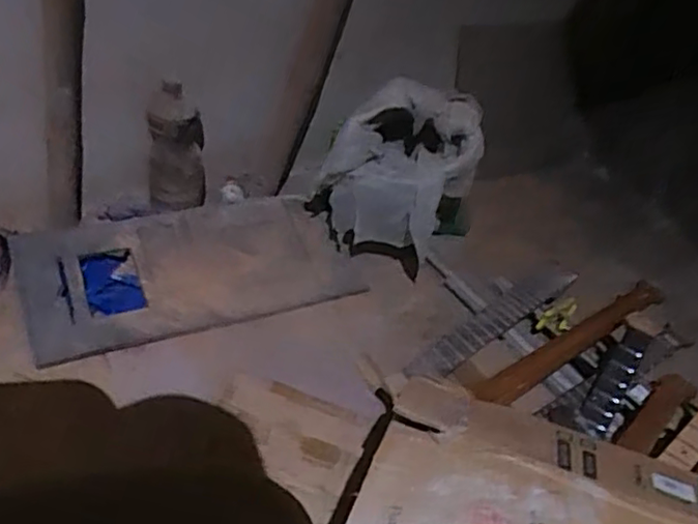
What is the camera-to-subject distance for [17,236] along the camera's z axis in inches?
49.35

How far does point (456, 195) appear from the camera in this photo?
49.54 inches

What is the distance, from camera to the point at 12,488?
1.270 ft

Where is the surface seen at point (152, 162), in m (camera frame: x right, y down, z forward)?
(-0.386, -0.197, 1.334)

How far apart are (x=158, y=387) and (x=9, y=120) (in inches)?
20.56

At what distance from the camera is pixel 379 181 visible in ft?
4.024

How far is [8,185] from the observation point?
1.199 meters

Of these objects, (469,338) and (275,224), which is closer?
(469,338)

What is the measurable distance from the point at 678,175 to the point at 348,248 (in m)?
0.773

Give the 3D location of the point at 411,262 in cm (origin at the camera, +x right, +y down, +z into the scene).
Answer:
(13.1, 0.1, 141.3)

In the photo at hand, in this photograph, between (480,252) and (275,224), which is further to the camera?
(480,252)

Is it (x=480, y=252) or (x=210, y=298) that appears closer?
(x=210, y=298)

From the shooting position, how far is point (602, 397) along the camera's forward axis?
3.570 feet

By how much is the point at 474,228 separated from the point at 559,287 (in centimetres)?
29.5

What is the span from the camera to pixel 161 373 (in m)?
1.125

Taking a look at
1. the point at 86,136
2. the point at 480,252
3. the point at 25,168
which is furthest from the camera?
the point at 480,252

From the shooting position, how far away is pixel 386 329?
4.220 feet

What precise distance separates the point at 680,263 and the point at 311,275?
812 mm

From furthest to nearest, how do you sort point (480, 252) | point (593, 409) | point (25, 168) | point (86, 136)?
point (480, 252)
point (86, 136)
point (25, 168)
point (593, 409)

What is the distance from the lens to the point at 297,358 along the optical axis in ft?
3.909

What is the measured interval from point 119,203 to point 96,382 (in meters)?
0.451

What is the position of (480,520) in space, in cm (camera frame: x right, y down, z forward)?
(11.7, 23.0, 60.4)

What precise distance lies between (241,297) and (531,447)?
0.704 metres
